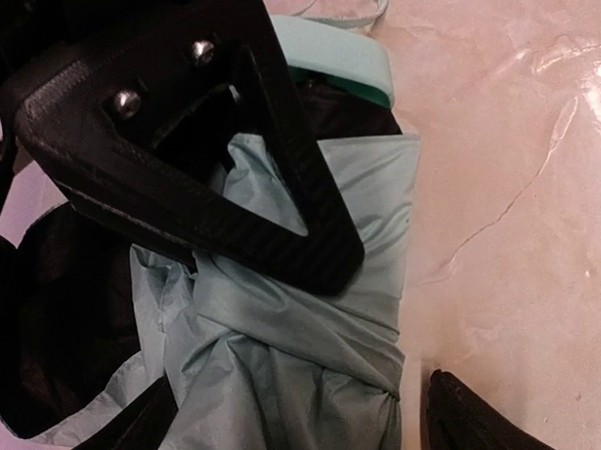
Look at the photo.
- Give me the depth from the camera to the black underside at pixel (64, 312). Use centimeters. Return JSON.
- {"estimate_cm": 12.5}
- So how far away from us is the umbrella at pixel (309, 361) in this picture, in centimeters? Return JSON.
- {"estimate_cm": 8.4}
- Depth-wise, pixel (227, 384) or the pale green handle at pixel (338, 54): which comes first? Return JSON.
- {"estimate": "pixel (227, 384)"}
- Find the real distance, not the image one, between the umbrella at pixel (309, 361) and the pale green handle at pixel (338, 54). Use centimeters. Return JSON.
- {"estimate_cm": 9.0}
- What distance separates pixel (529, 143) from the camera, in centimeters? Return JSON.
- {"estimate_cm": 9.5}
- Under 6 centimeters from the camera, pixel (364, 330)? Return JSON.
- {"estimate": false}
